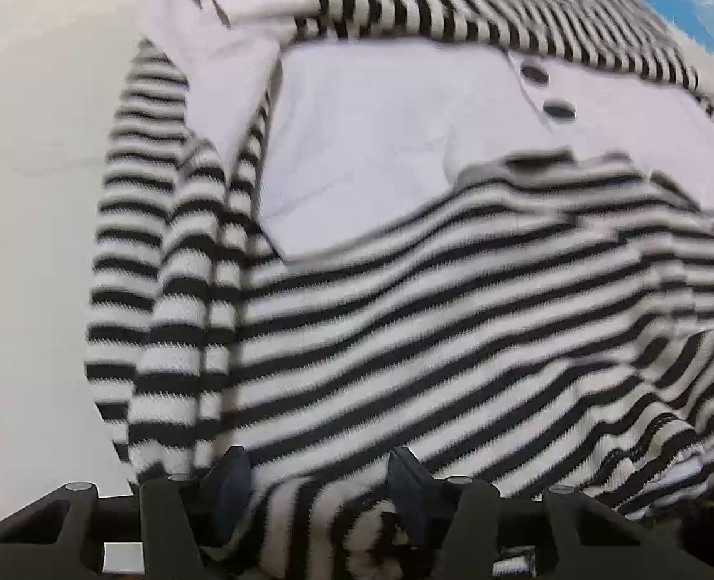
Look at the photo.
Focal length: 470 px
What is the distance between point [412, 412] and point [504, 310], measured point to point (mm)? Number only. 63
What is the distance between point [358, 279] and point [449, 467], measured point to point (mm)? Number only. 87
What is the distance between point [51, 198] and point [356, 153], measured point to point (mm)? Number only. 170
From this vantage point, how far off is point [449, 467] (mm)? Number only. 170
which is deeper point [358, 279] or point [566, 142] point [566, 142]
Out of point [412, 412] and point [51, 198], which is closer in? point [412, 412]
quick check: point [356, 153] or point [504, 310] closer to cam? point [504, 310]
